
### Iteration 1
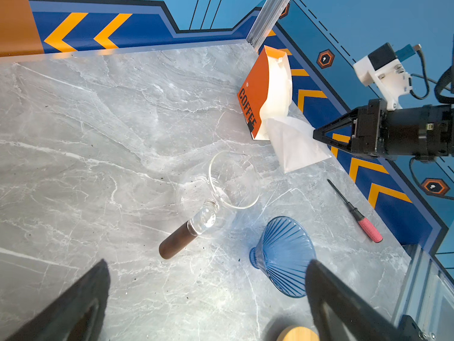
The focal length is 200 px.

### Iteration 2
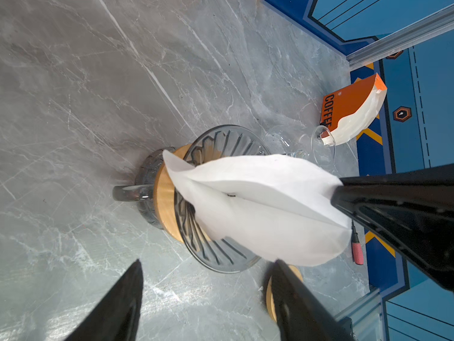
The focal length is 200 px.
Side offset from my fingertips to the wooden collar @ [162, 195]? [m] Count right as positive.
-0.042
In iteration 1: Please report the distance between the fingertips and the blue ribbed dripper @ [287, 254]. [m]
0.257
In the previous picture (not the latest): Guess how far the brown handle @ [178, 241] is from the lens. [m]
0.241
